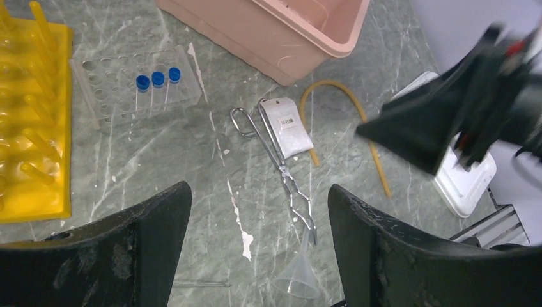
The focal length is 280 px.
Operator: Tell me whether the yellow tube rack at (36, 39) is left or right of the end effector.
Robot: left
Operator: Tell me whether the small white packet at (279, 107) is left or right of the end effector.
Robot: right
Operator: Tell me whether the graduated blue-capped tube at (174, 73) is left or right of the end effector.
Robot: left
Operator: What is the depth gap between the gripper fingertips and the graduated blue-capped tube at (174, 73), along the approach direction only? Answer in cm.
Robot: 17.9 cm
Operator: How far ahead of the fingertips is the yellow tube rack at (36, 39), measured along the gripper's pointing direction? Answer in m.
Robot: 0.218 m
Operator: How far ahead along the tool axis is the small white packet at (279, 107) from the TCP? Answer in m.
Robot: 0.257 m
